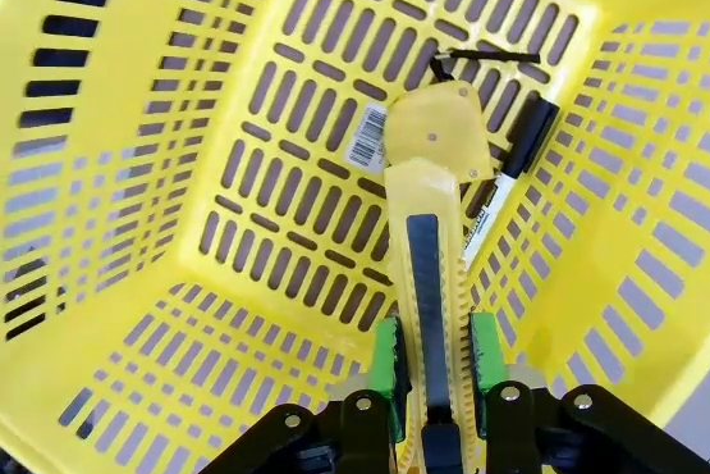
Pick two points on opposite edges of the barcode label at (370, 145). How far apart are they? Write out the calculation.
Physical span ≈ 3.7 cm
Edge pixels: (362, 167), (384, 110)
Span in pixels = √((384 - 362)² + (167 - 110)²) = 61 px
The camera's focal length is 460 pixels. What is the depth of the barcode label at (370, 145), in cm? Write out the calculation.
Distance from the camera = focal length · physical span / span in pixels = 460 · 3.7 / 61 = 27.9 cm
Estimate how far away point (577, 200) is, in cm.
21.0
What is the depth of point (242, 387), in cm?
24.4
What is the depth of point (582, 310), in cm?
17.2
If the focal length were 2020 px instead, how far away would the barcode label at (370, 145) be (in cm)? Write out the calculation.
Distance from the camera = focal length · physical span / span in pixels = 2020 · 3.7 / 61 = 122.5 cm
